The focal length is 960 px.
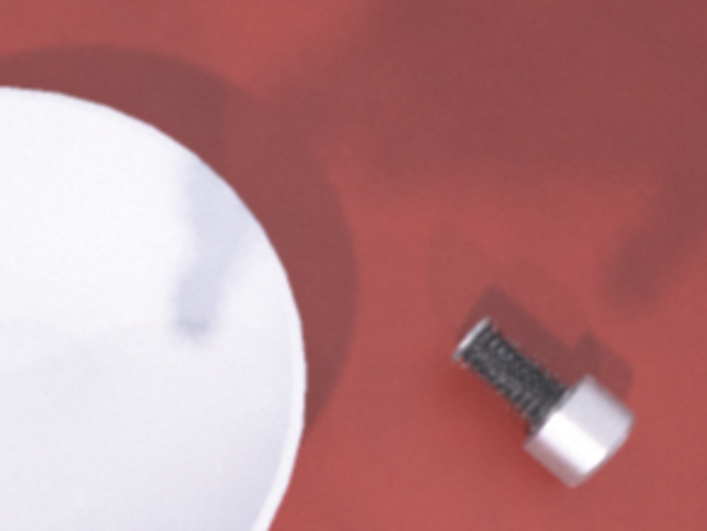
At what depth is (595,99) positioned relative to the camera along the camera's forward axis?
1.281ft

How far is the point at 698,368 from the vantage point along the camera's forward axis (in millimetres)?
346

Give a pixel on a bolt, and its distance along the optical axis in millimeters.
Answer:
(561, 414), 297 millimeters

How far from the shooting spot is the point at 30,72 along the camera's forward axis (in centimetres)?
35.3

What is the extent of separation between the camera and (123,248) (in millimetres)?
307

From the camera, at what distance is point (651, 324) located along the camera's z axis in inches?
13.79

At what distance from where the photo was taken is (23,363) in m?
0.300

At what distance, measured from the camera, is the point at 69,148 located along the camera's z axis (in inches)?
11.60

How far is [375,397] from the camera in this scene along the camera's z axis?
0.320m
